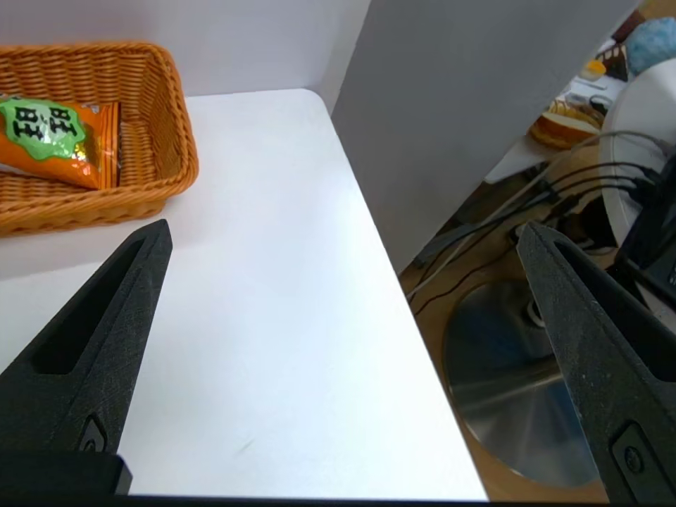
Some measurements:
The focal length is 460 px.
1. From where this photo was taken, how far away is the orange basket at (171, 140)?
44.1 centimeters
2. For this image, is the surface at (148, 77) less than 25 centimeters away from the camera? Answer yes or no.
No
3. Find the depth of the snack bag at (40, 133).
40.5 centimeters
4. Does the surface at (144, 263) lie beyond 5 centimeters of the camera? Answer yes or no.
Yes
